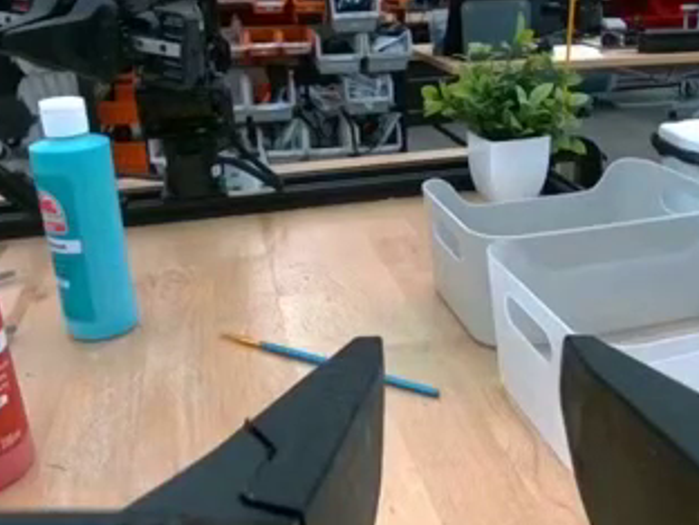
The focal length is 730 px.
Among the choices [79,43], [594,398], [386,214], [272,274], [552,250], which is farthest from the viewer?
[386,214]

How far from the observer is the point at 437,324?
508 mm

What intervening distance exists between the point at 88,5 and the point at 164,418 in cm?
30.3

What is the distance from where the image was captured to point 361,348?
10.1 cm

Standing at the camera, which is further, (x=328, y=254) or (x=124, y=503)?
(x=328, y=254)

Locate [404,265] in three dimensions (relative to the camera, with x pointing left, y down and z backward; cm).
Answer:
(-4.7, 0.3, -61.0)

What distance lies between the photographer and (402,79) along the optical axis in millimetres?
2485

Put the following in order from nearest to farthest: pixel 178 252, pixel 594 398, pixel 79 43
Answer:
pixel 594 398
pixel 79 43
pixel 178 252

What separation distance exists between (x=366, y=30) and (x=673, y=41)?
3.718 ft

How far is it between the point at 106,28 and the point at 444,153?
17.63 inches

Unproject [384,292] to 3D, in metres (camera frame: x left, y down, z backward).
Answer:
(-0.028, 0.023, -0.561)

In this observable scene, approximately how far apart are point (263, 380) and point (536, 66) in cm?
45.6

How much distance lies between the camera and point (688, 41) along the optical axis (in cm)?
253.2

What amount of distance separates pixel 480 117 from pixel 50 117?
410 millimetres

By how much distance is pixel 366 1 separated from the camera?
233.4 centimetres

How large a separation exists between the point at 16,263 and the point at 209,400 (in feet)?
1.06

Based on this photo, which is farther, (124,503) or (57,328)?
(57,328)

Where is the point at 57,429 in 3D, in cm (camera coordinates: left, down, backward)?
(16.4, 9.4, -42.1)

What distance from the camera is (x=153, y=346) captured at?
504mm

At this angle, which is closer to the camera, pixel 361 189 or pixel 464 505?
pixel 464 505

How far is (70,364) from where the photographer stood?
1.601ft

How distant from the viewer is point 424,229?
27.09 inches

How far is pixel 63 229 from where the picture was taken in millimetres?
482
